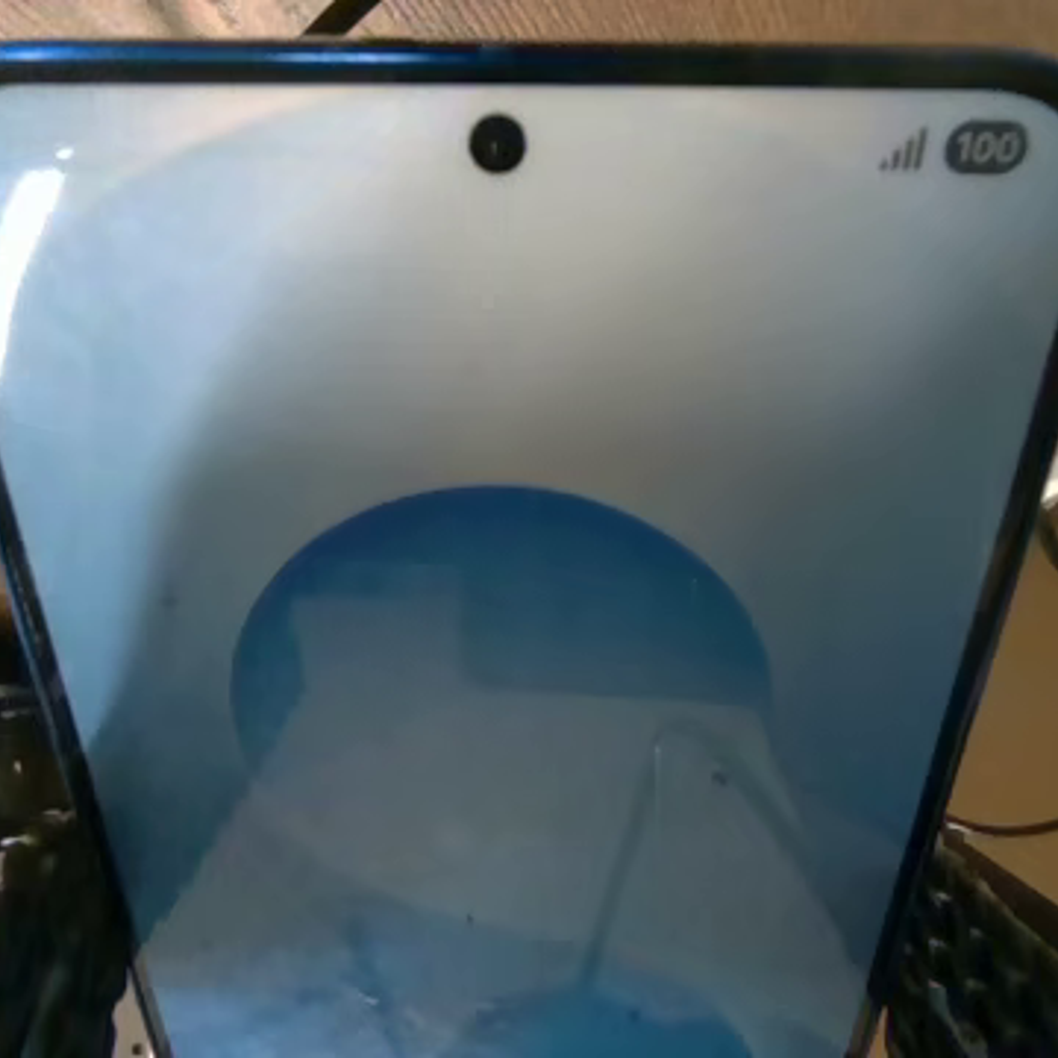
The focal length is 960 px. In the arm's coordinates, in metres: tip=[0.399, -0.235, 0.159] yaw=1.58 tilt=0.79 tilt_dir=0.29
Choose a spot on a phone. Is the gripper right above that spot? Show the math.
Phone: pixel (512, 365)
Going straight down, the gripper lands at: (515, 868)
Gap right in the picture ~ 0.008 m
Gap up in the picture ~ 0.045 m
Picture right, in the arm's axes = (cos(yaw), sin(yaw)) = (cos(1.58), sin(1.58)) = (-0.009, 1.000)
Picture up, in the arm's axes = (-sin(yaw), cos(yaw)) = (-1.000, -0.009)
Move = gap right * picture right + gap up * picture up = 0.008 * (-0.009, 1.000) + 0.045 * (-1.000, -0.009) = (-0.045, 0.008) m
Goal = tip + move = (0.399, -0.235) + (-0.045, 0.008) = (0.354, -0.227) m
Distance to move = sqrt((-0.045)**2 + 0.008**2) = 0.046 m
Lined up (within 0.02 m)? 0.046 >= 0.02, so no
